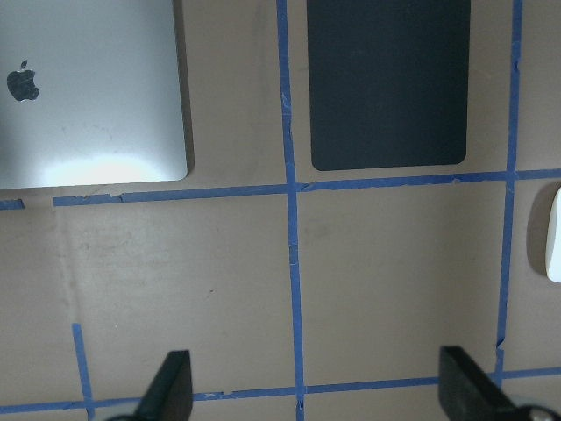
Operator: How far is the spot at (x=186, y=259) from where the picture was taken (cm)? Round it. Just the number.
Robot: 44
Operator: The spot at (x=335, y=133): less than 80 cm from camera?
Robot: Yes.
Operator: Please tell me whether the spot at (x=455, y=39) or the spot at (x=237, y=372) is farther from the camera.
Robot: spot at (x=237, y=372)
